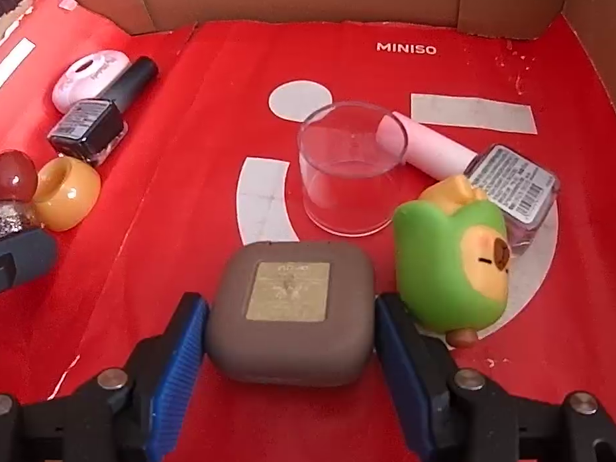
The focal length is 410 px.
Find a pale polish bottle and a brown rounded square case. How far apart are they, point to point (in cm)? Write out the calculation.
Pale polish bottle: at (514, 187), depth ≈ 13.1 cm
Brown rounded square case: at (292, 323), depth ≈ 10.5 cm
Difference across the image ≈ 8.9 cm
Depth difference = 13.1 − 10.5 = 2.6 cm
Distance = √(difference across the image² + depth difference²) = √(8.9² + 2.6²) = 9.3 cm
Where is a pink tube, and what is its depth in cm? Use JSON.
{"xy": [428, 147], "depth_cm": 15.5}
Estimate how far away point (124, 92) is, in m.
0.21
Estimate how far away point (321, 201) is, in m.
0.15
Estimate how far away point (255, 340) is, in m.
0.10
